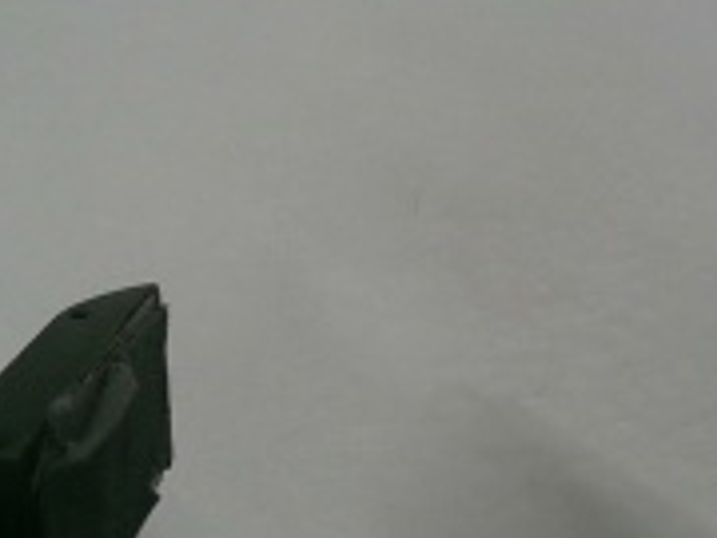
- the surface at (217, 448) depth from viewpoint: 145 millimeters
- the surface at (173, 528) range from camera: 139 millimeters
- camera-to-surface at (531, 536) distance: 131 millimeters
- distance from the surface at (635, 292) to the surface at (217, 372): 75 millimeters
